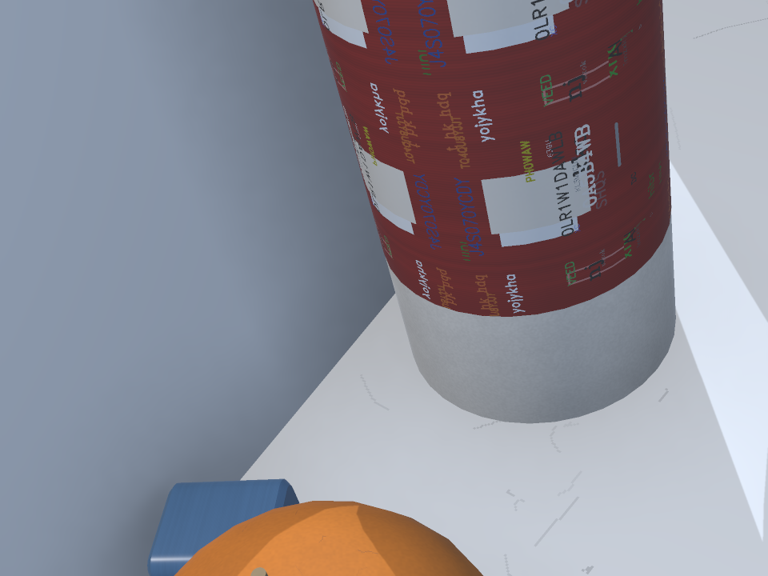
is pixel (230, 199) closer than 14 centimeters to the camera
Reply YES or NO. NO
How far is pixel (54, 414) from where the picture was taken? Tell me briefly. Somewhere near 22.9 centimeters.
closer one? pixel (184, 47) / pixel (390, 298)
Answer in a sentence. It's pixel (184, 47).
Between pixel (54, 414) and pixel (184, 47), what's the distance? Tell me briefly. Around 8.4 centimeters, point to point.
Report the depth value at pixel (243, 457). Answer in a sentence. The depth is 28.8 centimeters.
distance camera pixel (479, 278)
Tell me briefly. Depth: 24.9 centimeters.
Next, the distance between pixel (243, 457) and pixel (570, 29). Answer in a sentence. I get 14.6 centimeters.
